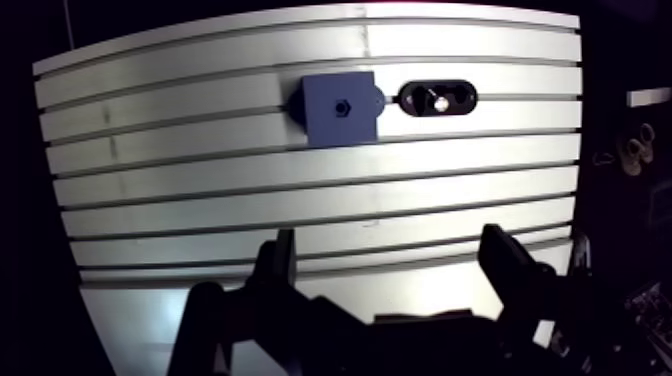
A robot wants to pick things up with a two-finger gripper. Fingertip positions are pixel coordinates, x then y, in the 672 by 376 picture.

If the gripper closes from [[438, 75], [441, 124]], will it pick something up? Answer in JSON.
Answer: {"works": true}

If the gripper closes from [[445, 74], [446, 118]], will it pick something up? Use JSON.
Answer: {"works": true}

